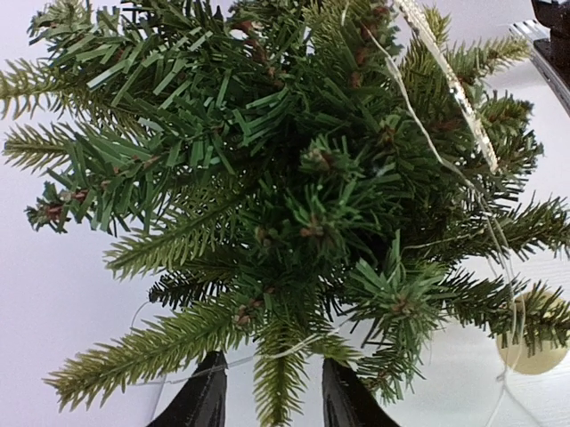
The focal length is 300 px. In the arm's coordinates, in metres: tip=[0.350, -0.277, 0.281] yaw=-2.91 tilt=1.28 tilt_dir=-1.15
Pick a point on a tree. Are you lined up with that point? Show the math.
Tree: pixel (254, 135)
Spot straight below the gripper: (413, 406)
Gap right in the image ≈ 0.025 m, ignoring height (the point only appears left of the landing spot because of the viewpoint)
Gap up in the image ≈ 0.052 m
Image right, in the arm's axes = (cos(yaw), sin(yaw)) = (cos(-2.91), sin(-2.91)) = (-0.973, -0.230)
Image up, in the arm's axes = (-sin(yaw), cos(yaw)) = (0.230, -0.973)
Move = gap right × image right + gap up × image up = 0.025 × (-0.973, -0.230) + 0.052 × (0.230, -0.973) = (-0.012, -0.056) m
Goal = tip + move = (0.350, -0.277) + (-0.012, -0.056) = (0.338, -0.333) m
Distance to move = √((-0.012)² + (-0.056)²) = 0.057 m
Lined up (within 0.02 m)? 0.057 ≥ 0.02, so no
